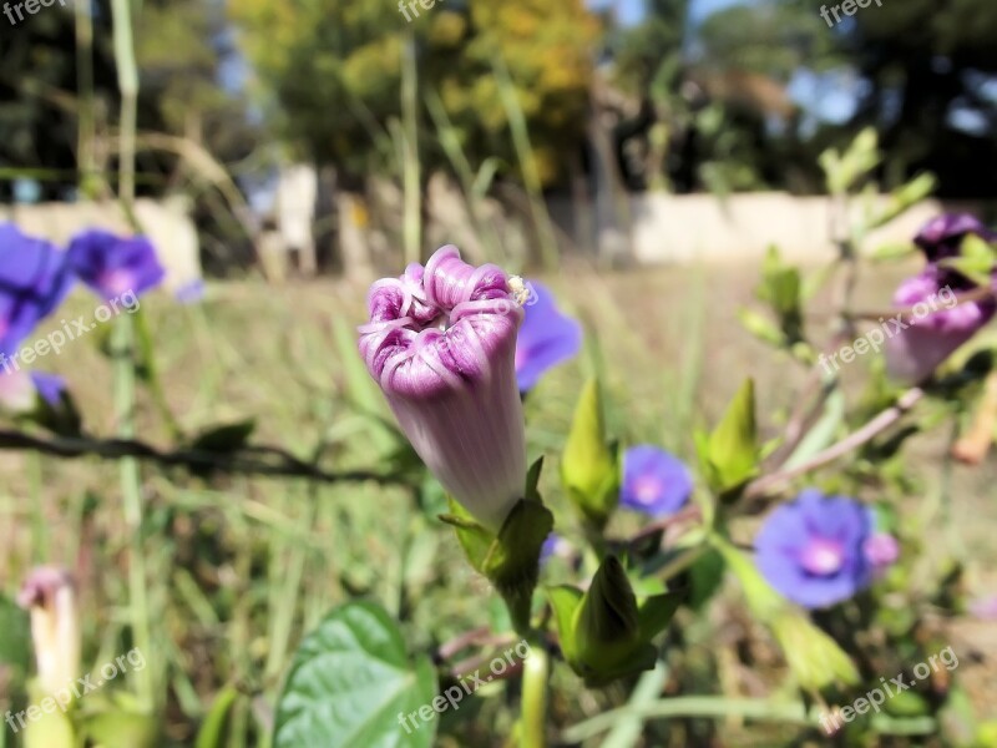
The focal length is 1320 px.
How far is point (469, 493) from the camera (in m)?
0.21
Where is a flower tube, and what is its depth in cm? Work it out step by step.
Location: (454, 375)
Endpoints: (421, 266), (496, 530)
Span in pixels = sqrt((496 - 421)^2 + (530 - 266)^2) = 274 px
Actual span ≈ 4.2 cm
Distance from the camera = focal length * actual span / span in pixels = 1320 * 4.2 / 274 = 20.2 cm
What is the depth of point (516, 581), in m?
0.22
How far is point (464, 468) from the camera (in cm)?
21.1
